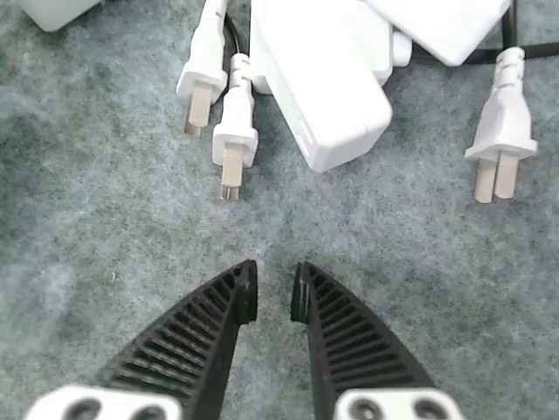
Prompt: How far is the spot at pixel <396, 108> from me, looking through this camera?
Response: 147 millimetres

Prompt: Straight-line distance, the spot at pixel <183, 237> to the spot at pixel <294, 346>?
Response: 54 millimetres

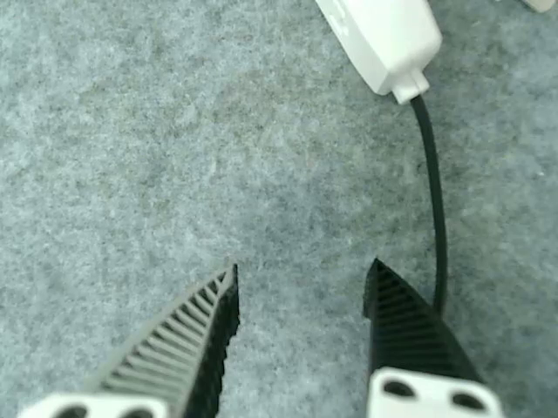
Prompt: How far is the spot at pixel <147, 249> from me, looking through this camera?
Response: 149 millimetres

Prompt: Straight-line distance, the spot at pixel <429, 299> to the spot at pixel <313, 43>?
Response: 101 millimetres

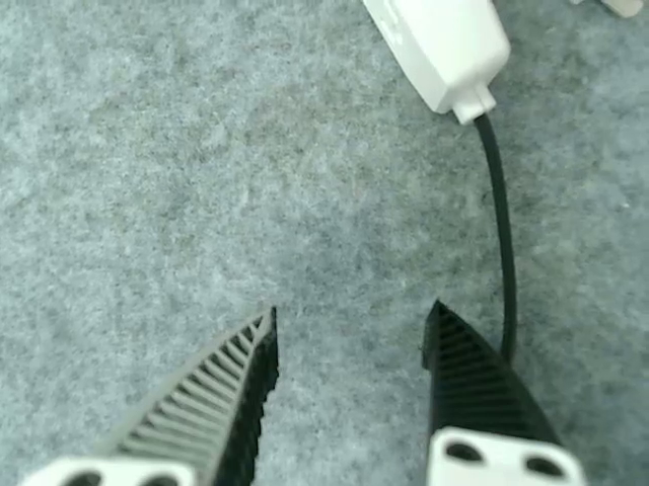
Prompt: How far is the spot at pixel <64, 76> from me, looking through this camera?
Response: 157 millimetres

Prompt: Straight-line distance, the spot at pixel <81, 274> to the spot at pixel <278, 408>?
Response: 78 millimetres

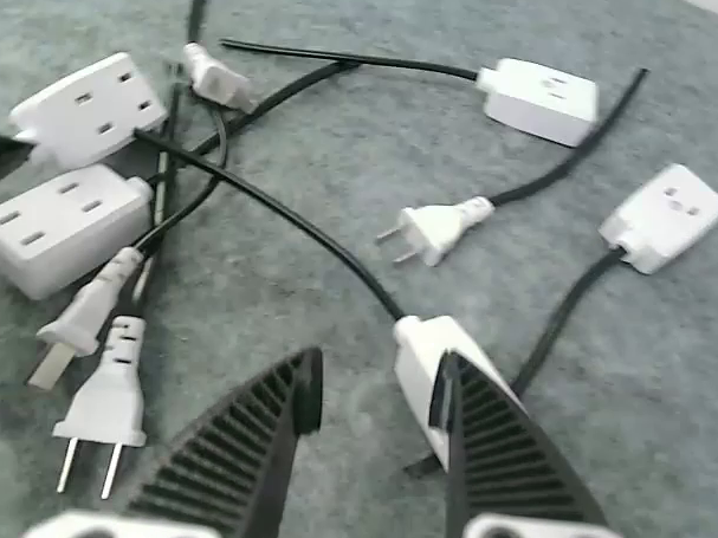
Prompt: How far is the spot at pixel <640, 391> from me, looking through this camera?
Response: 197 millimetres

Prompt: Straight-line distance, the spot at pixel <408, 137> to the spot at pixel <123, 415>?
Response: 167 millimetres

